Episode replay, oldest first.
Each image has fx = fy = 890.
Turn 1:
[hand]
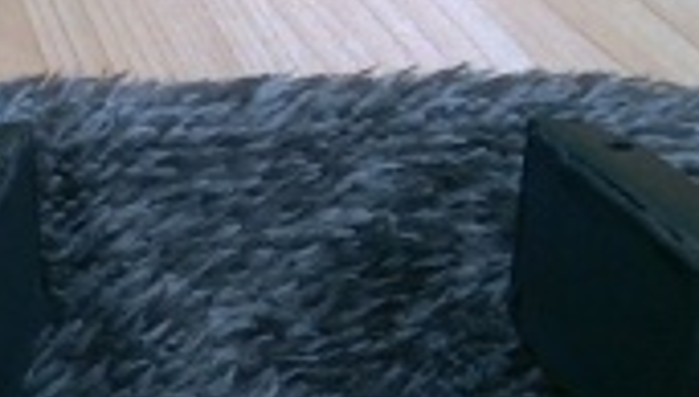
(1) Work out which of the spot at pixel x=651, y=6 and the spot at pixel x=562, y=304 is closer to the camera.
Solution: the spot at pixel x=562, y=304
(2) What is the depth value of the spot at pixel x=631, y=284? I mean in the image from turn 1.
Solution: 8.0 cm
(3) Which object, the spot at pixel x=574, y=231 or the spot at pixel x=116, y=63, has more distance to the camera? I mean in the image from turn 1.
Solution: the spot at pixel x=116, y=63
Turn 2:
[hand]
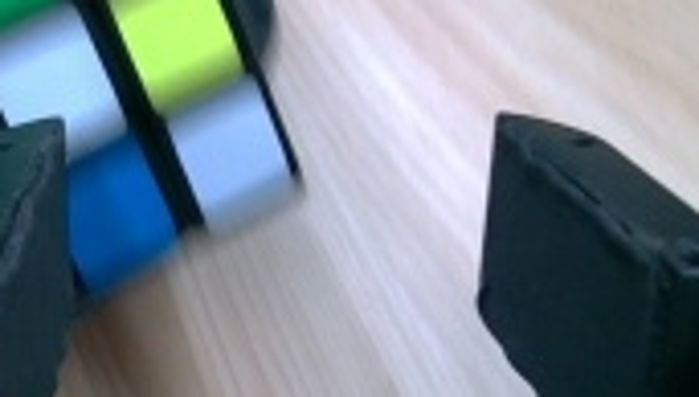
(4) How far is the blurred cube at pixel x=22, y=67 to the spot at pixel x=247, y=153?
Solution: 3.5 cm
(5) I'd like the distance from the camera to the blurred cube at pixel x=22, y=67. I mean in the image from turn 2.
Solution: 11.2 cm
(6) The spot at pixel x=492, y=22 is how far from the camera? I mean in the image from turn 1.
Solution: 17.7 cm
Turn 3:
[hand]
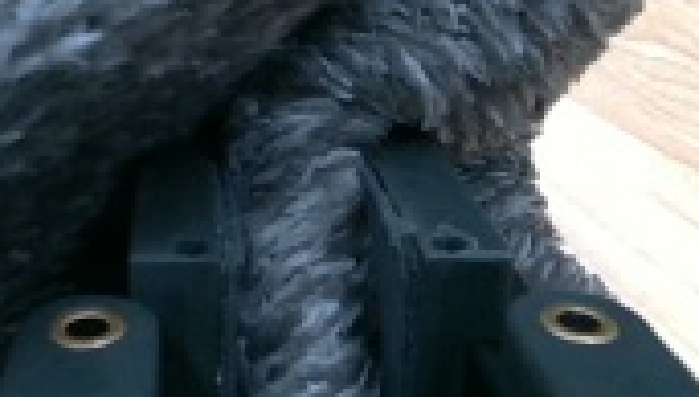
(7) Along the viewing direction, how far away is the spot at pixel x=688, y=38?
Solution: 27.0 cm
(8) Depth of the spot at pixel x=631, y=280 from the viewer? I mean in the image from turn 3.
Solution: 21.5 cm
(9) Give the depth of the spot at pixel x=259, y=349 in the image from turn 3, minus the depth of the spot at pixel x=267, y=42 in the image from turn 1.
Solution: -8.6 cm
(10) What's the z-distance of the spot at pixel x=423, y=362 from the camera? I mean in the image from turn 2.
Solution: 17.6 cm
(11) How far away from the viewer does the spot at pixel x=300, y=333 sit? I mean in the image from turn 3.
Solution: 8.3 cm
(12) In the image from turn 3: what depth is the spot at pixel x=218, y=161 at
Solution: 8.9 cm
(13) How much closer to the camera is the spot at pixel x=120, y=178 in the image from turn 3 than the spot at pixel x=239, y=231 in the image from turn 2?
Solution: 9.9 cm
